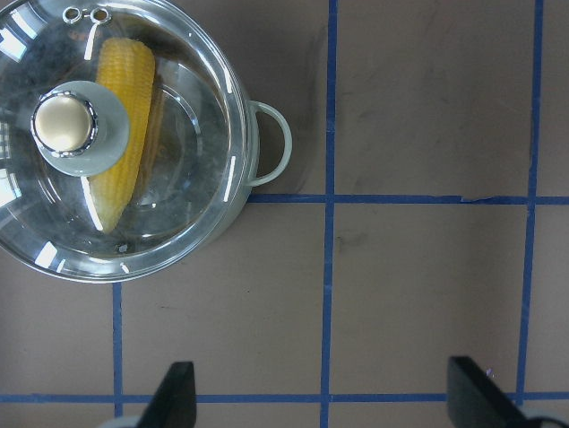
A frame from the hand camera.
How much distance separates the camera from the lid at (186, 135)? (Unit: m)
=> 0.411 m.
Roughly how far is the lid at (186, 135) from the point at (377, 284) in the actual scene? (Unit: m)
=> 0.270 m.
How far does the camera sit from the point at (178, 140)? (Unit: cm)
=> 41.2 cm.
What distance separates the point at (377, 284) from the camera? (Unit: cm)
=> 48.2 cm.
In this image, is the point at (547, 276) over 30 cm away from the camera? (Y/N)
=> Y.
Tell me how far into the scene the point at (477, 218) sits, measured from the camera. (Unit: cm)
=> 47.7 cm.
